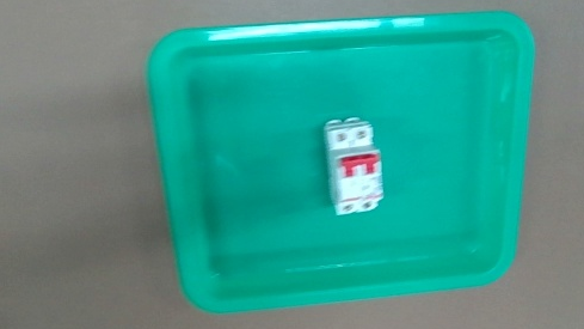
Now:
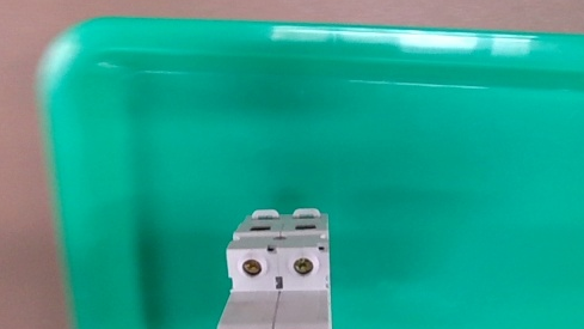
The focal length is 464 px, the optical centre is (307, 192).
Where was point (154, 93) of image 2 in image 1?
[202, 72]
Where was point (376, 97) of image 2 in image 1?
[327, 59]
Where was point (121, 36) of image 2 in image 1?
[190, 40]
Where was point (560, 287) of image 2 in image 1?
[439, 153]
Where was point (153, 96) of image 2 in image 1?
[202, 73]
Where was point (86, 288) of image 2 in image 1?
[177, 190]
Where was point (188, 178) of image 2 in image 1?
[225, 120]
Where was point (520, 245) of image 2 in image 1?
[414, 132]
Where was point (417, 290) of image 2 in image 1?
hidden
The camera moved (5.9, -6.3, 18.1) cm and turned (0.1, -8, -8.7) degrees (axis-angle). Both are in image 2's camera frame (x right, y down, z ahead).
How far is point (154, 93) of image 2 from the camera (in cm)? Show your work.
Match in image 1: (202, 72)
Lens distortion: small
With the camera's turn undone = (202, 72) rotated by (-0.1, 8, 8.7) degrees = (287, 66)
Shift in x = 287 - 154 = 133 px
Pixels from centre = 287 - 307 = -20 px
Depth = (focal length * move right - pixels from centre * move ahead) / shift = (464 * 5.9 - (-20) * 18.1) / 133 = (2737.6 - (-362)) / 133 = 3099.6 / 133 = 23.3 cm
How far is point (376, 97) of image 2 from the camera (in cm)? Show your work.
Match in image 1: (327, 59)
Lens distortion: small
With the camera's turn undone = (327, 59) rotated by (-0.1, 8, 8.7) degrees = (413, 67)
Shift in x = 413 - 376 = 37 px
Pixels from centre = 413 - 307 = 106 px
Depth = (focal length * move right - pixels from centre * move ahead) / shift = (464 * 5.9 - 106 * 18.1) / 37 = (2737.6 - 1918.6) / 37 = 819 / 37 = 22.1 cm
